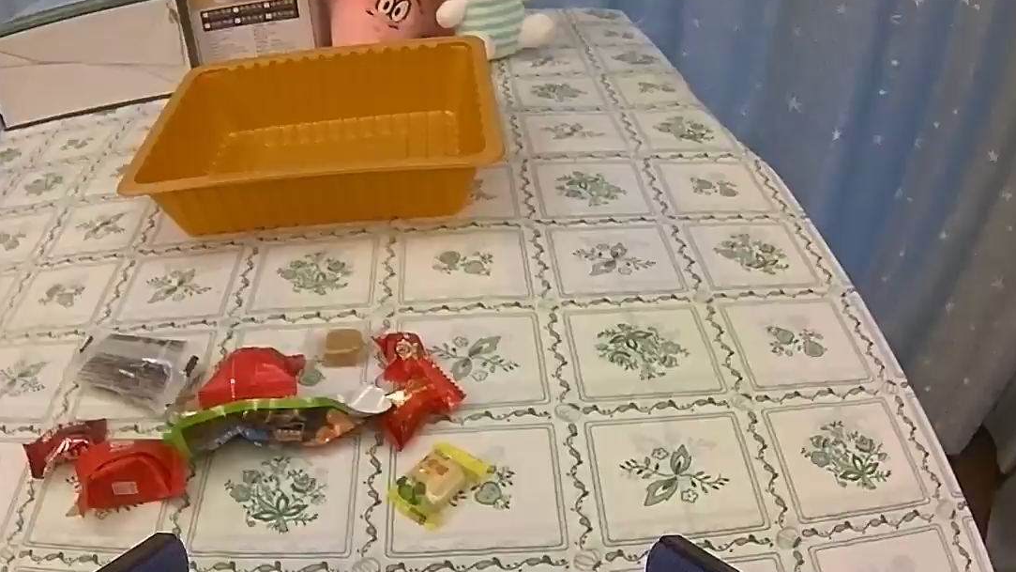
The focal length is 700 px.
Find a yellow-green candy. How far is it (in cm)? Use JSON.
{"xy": [436, 480], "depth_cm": 32.9}
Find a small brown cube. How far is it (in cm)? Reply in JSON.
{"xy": [341, 348], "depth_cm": 40.0}
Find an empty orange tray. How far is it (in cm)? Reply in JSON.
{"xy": [317, 193], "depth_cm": 46.6}
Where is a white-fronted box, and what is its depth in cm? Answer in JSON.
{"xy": [83, 67], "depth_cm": 67.7}
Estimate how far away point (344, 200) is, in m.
0.475
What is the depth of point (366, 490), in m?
0.343
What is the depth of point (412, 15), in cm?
67.8
